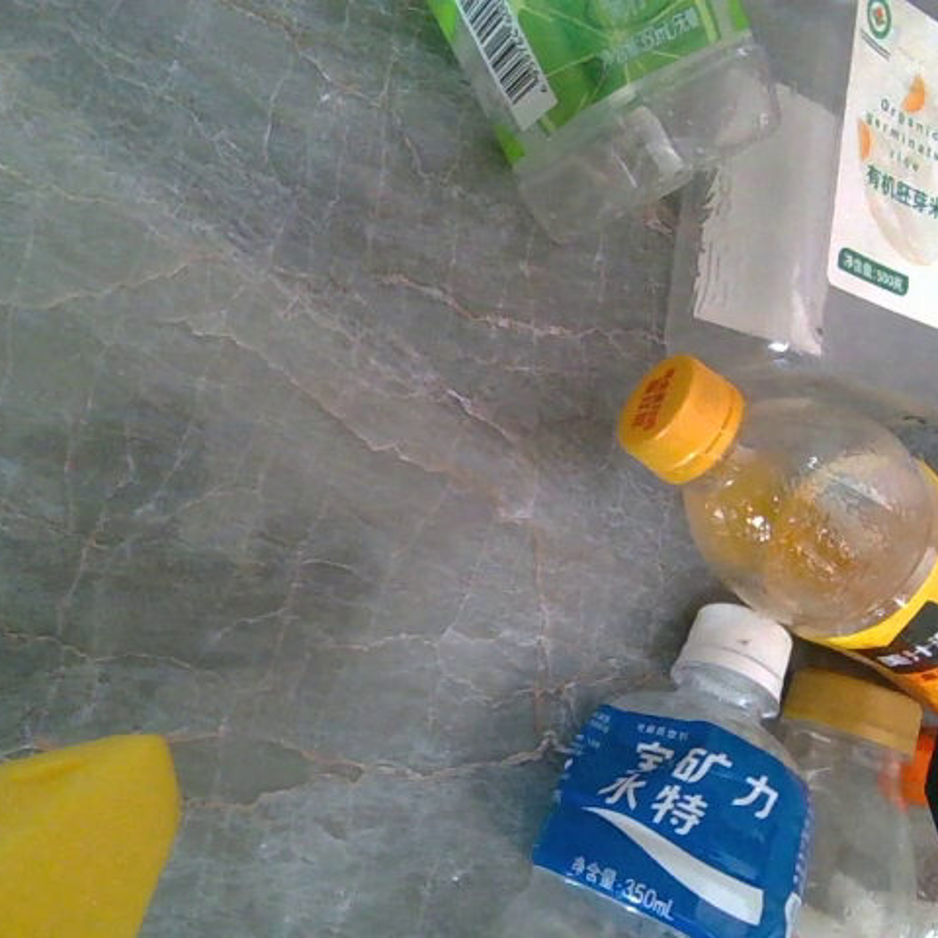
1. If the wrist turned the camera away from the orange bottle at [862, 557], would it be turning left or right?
left
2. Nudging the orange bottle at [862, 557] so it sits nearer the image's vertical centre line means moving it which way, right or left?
left
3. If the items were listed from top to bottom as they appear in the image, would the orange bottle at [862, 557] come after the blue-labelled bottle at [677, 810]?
no
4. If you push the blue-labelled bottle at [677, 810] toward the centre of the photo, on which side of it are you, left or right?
right
